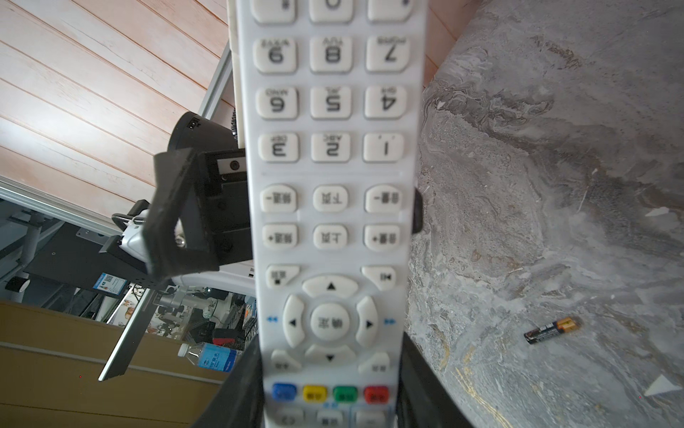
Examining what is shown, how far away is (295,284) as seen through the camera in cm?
7.3

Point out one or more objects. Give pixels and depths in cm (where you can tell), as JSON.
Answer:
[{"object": "white remote", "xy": [330, 222], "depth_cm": 7.0}, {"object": "water bottle", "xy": [213, 357]}]

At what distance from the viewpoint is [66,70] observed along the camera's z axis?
0.526 meters

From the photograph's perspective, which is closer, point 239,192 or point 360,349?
point 360,349

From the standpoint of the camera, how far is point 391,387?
0.078 metres

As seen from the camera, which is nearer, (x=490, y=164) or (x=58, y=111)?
(x=490, y=164)

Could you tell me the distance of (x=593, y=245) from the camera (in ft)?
0.764

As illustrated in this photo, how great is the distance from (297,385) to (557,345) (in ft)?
0.916

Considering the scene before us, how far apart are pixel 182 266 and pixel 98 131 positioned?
721 millimetres

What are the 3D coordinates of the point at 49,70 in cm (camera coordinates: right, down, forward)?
(-60.7, -28.7, 52.2)

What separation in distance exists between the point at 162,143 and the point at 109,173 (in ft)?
0.535

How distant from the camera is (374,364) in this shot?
0.077 m

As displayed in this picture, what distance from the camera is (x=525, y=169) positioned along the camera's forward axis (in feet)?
1.037

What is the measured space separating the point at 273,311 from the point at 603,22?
0.512 meters

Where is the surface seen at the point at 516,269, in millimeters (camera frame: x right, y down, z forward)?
(222, 65, 278)

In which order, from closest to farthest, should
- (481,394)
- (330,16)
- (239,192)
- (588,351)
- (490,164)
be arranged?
(330,16) → (239,192) → (588,351) → (481,394) → (490,164)

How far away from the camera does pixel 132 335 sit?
753 mm

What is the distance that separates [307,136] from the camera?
0.215 ft
